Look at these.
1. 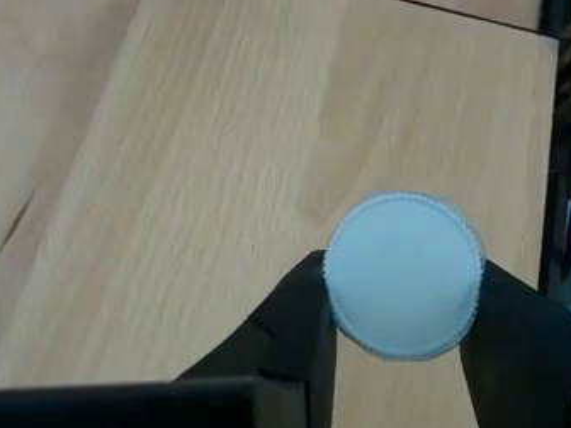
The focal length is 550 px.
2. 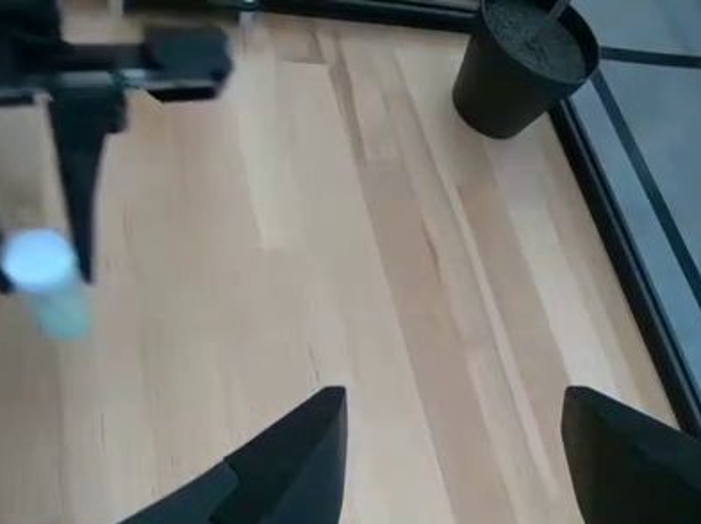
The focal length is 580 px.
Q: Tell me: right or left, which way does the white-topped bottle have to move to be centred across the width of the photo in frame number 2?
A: right
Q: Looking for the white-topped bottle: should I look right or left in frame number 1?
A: right
